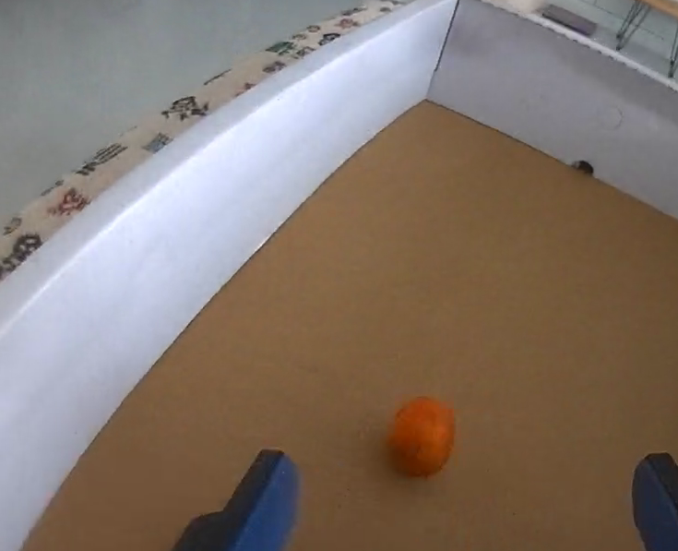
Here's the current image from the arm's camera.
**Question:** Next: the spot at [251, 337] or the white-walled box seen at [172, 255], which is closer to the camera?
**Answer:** the white-walled box seen at [172, 255]

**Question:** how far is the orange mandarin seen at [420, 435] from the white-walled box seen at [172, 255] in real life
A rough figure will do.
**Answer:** 13 cm

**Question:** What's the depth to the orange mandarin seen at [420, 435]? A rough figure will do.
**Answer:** 22 cm

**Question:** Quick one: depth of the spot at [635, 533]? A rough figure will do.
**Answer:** 22 cm

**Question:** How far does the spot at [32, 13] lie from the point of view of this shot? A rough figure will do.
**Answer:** 186 cm

